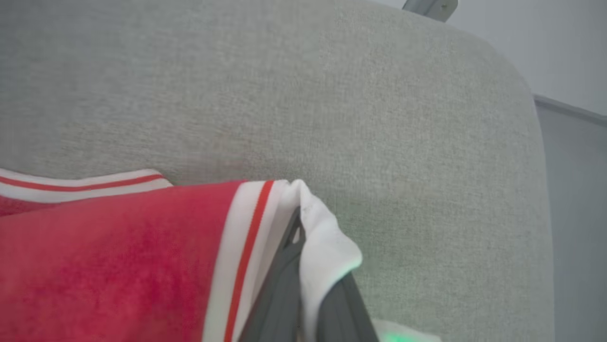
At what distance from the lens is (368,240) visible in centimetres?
15.8

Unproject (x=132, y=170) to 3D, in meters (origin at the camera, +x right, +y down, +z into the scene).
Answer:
(-0.102, 0.000, 0.139)

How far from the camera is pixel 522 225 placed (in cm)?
19.2

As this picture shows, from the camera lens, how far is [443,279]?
0.16 meters

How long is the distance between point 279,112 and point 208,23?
95 mm

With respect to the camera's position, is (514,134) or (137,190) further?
(514,134)

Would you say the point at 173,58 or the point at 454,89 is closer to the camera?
the point at 173,58

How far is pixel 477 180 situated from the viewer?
7.61 inches

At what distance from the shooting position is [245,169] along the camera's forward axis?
0.500 ft

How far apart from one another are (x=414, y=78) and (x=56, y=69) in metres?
0.27

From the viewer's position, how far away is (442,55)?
0.23 metres

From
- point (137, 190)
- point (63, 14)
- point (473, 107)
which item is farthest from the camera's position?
point (473, 107)

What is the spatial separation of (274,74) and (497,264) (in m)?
0.22

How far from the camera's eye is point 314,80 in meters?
0.18

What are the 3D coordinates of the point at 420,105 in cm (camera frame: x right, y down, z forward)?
(10.2, -5.6, 20.3)

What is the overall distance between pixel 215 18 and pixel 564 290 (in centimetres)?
38.4

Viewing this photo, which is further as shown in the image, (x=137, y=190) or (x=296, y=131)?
(x=296, y=131)

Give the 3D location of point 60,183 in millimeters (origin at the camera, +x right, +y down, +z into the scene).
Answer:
(-138, 7, 130)

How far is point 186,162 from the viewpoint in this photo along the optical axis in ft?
0.48

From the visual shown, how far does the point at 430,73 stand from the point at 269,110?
0.525 feet

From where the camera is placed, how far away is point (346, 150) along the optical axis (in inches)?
6.79

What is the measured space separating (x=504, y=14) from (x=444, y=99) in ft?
1.32

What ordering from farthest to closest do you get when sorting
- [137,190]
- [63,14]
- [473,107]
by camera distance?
[473,107]
[63,14]
[137,190]
